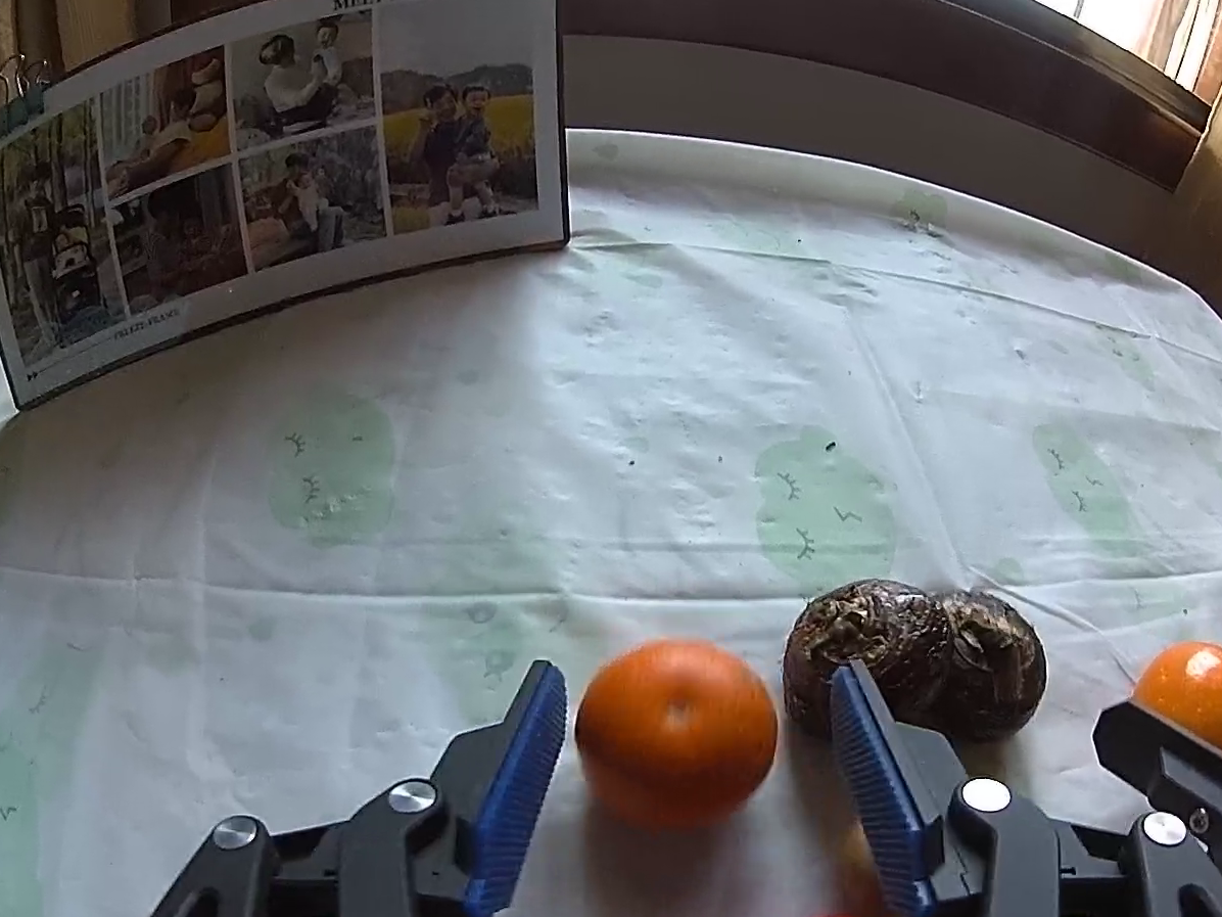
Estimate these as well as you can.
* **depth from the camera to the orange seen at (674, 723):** 4.1 in
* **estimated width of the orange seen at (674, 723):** 1.5 in
